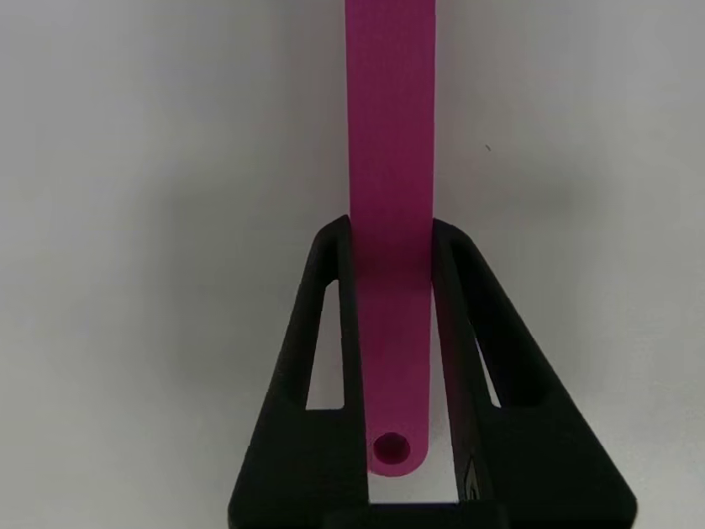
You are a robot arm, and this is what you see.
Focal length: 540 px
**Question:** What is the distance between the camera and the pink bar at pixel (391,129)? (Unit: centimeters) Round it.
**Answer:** 11

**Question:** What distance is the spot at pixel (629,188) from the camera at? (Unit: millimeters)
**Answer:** 133

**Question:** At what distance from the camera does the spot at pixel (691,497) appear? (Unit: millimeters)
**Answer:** 145

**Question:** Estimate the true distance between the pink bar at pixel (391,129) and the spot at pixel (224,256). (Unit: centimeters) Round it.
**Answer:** 6

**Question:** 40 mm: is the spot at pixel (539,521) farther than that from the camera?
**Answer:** Yes.

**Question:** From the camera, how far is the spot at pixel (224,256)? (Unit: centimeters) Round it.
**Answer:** 14

